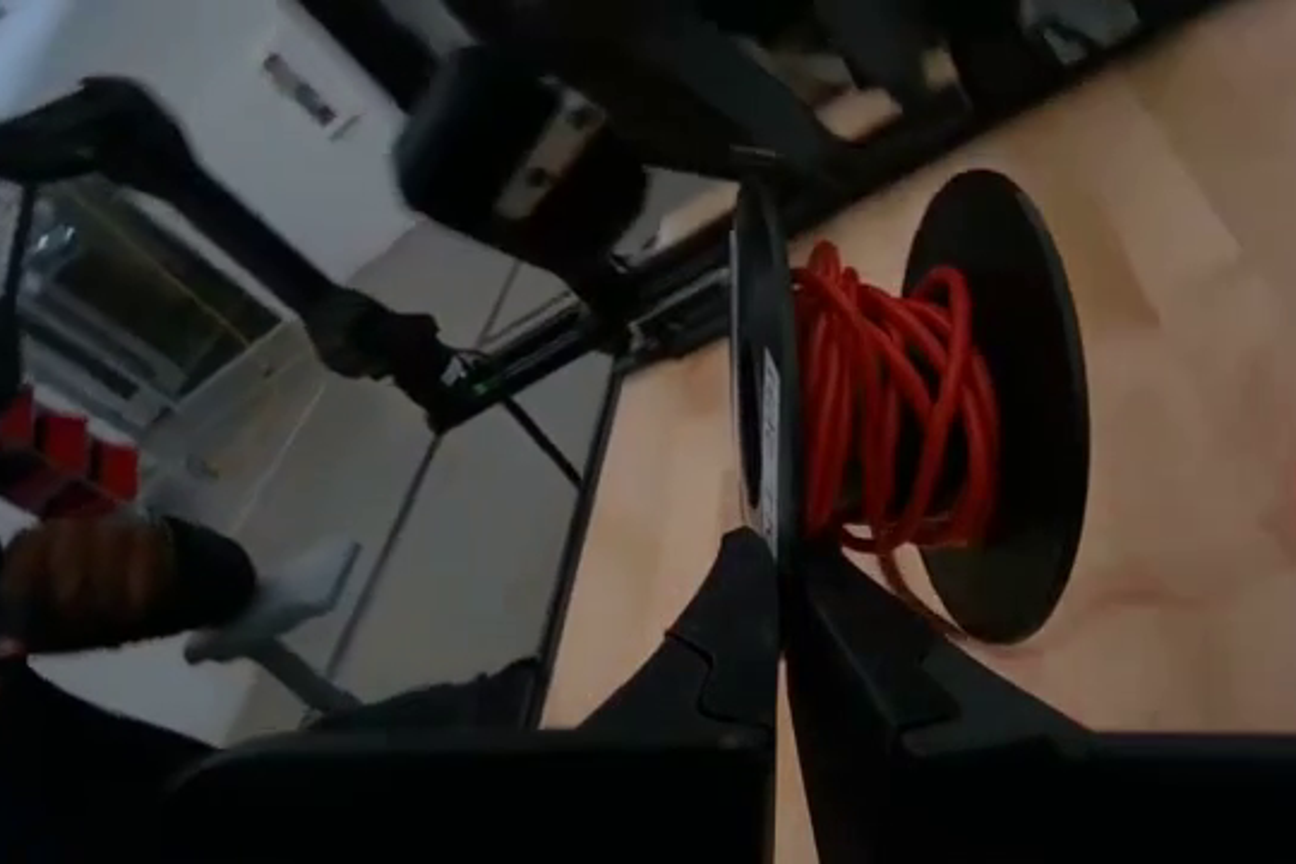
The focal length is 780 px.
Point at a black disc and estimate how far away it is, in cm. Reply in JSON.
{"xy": [999, 584], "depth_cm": 12.0}
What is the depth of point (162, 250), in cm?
487.3
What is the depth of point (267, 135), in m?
4.944
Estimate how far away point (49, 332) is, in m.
4.716
